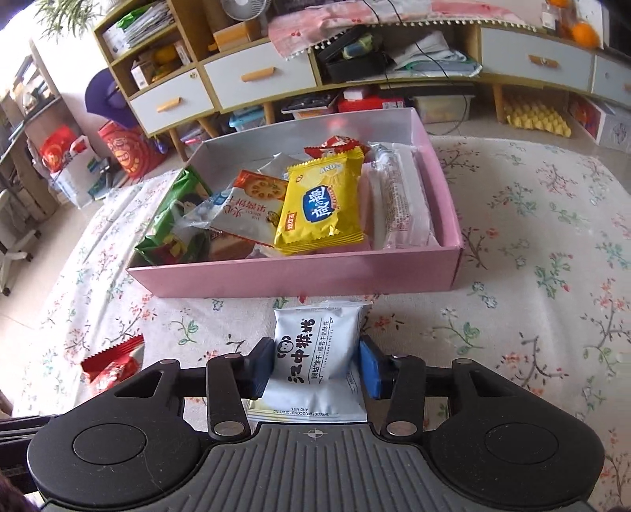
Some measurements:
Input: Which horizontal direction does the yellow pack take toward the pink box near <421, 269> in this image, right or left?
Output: right
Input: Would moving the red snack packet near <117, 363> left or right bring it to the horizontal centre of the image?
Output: right
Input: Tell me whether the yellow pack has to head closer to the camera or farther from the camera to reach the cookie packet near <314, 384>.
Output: closer
